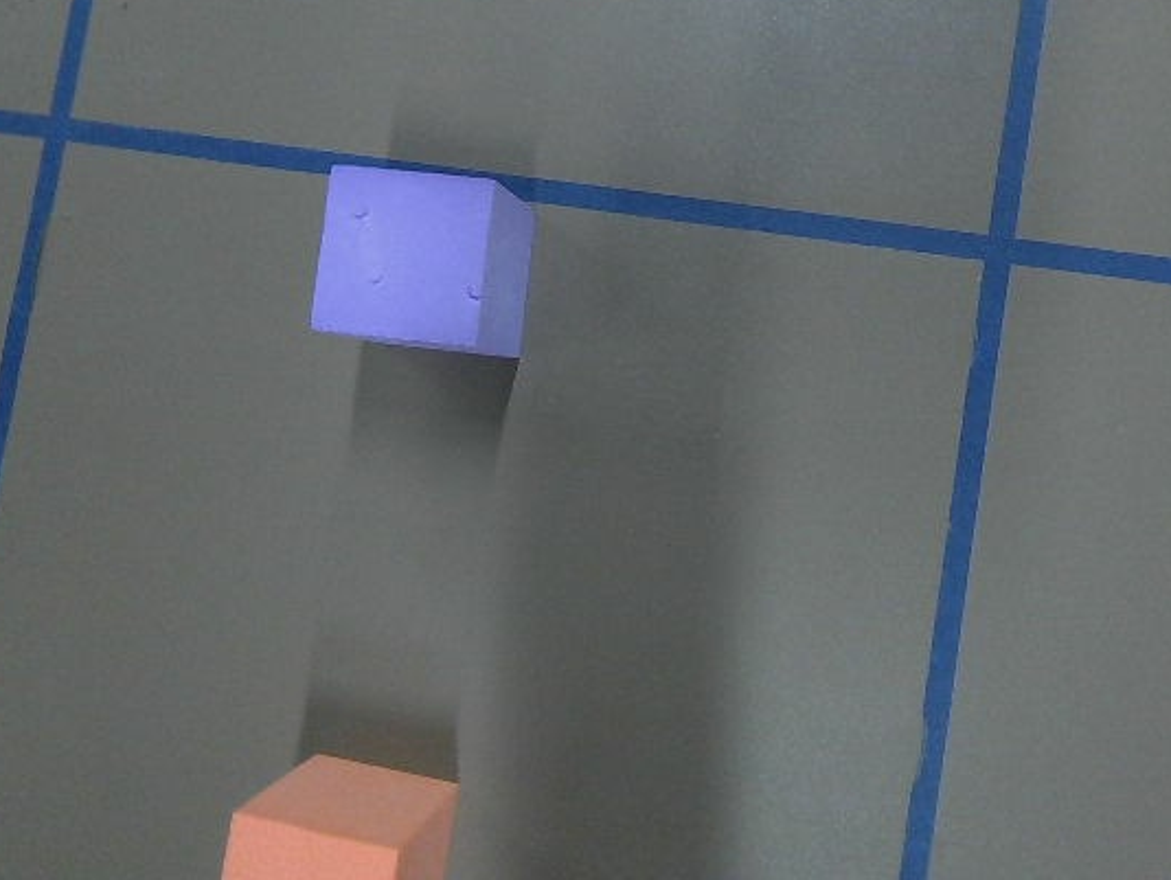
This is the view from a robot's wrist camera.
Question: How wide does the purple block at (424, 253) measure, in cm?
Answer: 7.8 centimetres

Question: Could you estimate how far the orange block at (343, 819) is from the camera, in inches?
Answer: 13.9 inches

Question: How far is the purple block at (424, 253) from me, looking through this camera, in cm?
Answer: 35.6 centimetres

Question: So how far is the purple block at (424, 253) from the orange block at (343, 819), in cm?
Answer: 20.0 centimetres

